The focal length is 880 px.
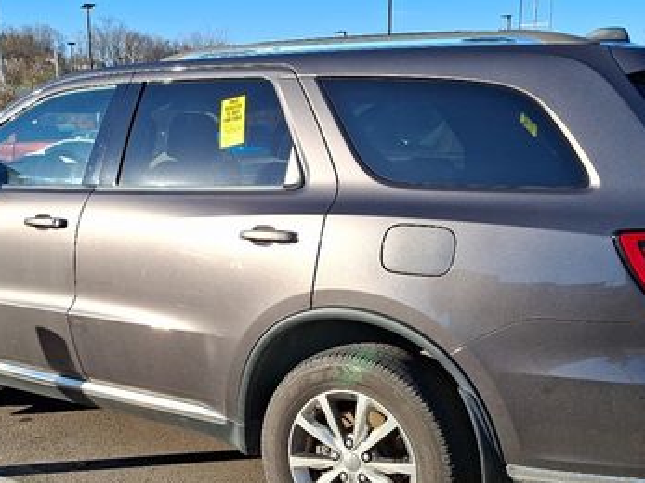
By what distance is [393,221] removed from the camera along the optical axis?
9.97 feet

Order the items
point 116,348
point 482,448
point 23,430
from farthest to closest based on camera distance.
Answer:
point 23,430 > point 116,348 > point 482,448

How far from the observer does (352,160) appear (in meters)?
3.25

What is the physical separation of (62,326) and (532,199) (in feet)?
7.26

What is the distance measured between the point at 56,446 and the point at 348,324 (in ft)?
6.51

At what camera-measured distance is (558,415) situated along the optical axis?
2.80 meters

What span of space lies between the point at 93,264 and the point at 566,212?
6.70 ft

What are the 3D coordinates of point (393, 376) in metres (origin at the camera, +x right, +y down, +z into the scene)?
(0.25, 0.47, 3.04)

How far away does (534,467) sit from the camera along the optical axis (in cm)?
288

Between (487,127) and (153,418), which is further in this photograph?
(153,418)

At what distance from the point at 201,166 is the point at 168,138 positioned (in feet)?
0.89

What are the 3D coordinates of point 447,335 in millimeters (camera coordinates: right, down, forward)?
(414, 313, 2914)

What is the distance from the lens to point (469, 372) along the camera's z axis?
9.53 ft

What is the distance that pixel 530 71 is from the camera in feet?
9.85

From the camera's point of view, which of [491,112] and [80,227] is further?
[80,227]

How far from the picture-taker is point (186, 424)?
3668mm

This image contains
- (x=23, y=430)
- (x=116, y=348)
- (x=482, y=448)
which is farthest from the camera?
(x=23, y=430)

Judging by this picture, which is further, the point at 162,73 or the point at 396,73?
the point at 162,73

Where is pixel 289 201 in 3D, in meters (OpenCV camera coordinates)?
(-0.13, -0.15, 3.31)

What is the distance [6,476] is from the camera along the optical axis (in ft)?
13.1

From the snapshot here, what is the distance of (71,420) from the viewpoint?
475cm

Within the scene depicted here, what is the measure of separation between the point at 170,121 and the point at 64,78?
2.46 feet

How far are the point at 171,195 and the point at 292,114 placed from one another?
0.64 meters
